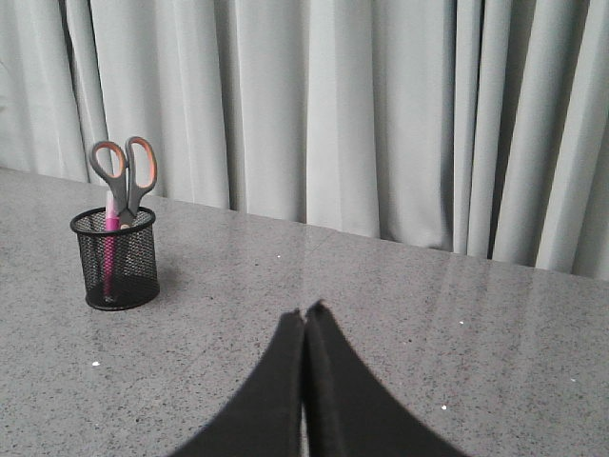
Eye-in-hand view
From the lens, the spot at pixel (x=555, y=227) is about 65.4 cm away.
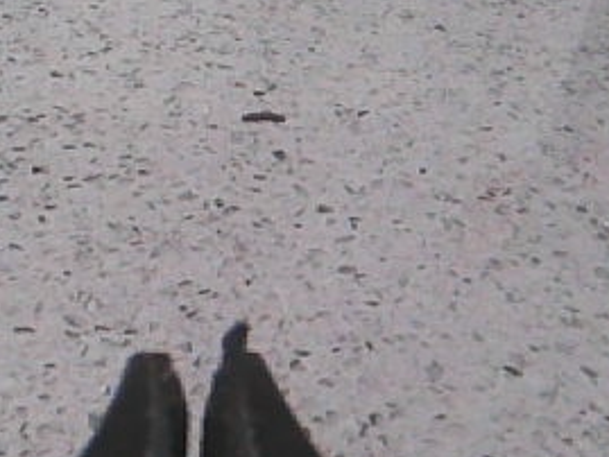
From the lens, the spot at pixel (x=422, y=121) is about 24.3 cm away.
